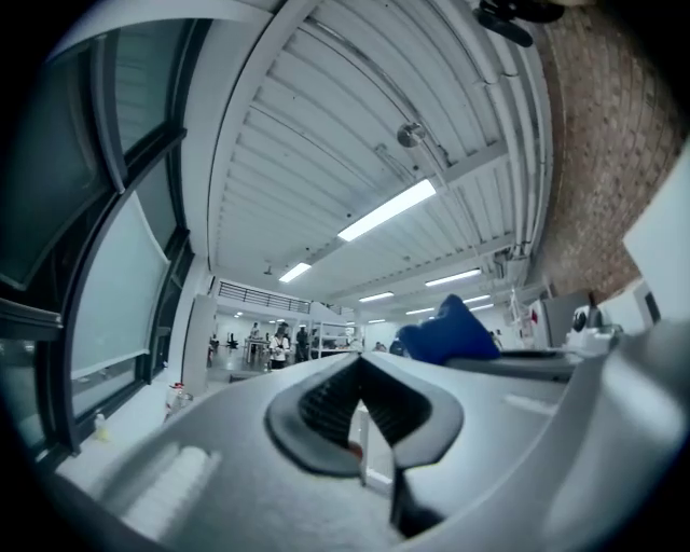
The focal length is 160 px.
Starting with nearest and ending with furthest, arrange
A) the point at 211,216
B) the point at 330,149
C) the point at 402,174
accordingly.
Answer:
the point at 330,149, the point at 402,174, the point at 211,216

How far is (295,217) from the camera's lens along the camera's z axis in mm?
2048

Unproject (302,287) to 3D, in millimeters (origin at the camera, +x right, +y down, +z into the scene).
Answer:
(-1475, 422, 4707)

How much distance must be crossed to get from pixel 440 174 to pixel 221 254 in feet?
13.257

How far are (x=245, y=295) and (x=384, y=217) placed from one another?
5.088 m

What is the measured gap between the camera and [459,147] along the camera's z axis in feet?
3.575

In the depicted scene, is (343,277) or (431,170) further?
(343,277)

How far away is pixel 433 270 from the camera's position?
3.082 metres

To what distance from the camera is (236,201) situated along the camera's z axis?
170.5 centimetres

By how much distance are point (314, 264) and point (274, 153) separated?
194.7cm

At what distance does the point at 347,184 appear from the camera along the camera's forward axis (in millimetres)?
1594

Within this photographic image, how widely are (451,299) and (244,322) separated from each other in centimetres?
660.4

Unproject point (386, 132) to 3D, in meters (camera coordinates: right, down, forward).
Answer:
(0.286, -1.169, 1.071)

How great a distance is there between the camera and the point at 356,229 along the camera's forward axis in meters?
1.746

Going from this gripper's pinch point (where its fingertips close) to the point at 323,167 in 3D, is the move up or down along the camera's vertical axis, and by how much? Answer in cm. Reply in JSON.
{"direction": "up", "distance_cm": 108.3}

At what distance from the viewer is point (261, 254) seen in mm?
2995

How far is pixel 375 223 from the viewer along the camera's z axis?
1.652m

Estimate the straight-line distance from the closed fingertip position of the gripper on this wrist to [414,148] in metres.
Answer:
1.669

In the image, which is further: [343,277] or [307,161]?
[343,277]

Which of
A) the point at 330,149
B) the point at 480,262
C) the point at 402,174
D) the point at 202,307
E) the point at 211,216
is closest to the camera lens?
the point at 330,149

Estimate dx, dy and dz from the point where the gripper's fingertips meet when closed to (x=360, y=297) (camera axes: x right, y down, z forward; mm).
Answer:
(252, 643, 4571)

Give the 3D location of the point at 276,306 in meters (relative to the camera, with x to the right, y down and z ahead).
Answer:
(-2.439, 1.089, 4.915)

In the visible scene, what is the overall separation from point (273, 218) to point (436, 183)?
2.033 m

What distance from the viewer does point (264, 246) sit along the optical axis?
269.9 cm

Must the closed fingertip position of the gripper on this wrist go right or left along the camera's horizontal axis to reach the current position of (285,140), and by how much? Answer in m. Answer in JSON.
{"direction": "left", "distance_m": 0.588}

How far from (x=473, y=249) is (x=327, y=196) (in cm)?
243.3

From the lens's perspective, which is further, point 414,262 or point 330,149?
point 414,262
